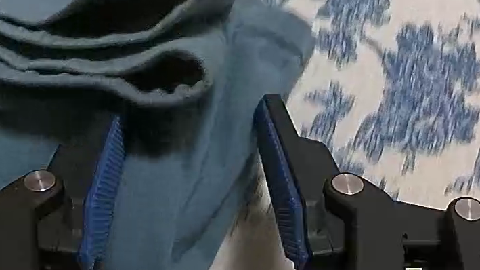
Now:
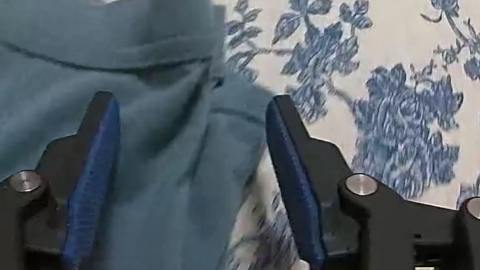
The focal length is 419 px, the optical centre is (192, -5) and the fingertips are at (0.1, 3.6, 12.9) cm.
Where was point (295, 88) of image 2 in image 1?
[328, 31]
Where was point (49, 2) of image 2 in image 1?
out of view
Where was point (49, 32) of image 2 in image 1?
out of view
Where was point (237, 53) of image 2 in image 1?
out of view
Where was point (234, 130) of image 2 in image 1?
[265, 55]
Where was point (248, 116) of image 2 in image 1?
[282, 43]
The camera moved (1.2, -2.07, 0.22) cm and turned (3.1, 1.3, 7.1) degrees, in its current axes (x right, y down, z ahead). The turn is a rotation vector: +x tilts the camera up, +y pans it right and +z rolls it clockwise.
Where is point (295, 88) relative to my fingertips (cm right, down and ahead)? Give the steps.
In image 1: (328, 31)
Lens distortion: small
Without the rotation = (328, 31) rotated by (-3.1, -1.3, -7.1) degrees = (323, 37)
Shift in y = 37 - 88 = -51 px
Pixels from centre = 37 - (-5) = 42 px
Depth = (focal length · move down - pixels from centre · move ahead) / shift = (419 · (-2.07) - 42 · 0.22) / (-51) = (-867.33 - 9.24) / (-51) = -876.57 / (-51) = 17.2 cm
Right of the camera ≈ 4.4 cm
Down from the camera ≈ 4.0 cm
Offset = (right, down, depth) - fingertips = (4.4, 4.0, 17.2) - (0.1, 3.6, 12.9) = (4.3, 0.4, 4.3) cm
Is that point where the fingertips would close? no
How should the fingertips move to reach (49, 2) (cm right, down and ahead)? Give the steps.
In image 1: out of view, so can't triangulate
Depth ≈ 17.6 cm
Right of the camera ≈ -6.3 cm
Down from the camera ≈ 0.3 cm
Offset = (right, down, depth) - fingertips = (-6.3, 0.3, 17.6) - (0.1, 3.6, 12.9) = (-6.4, -3.3, 4.7) cm
Is that point where the fingertips would close? no
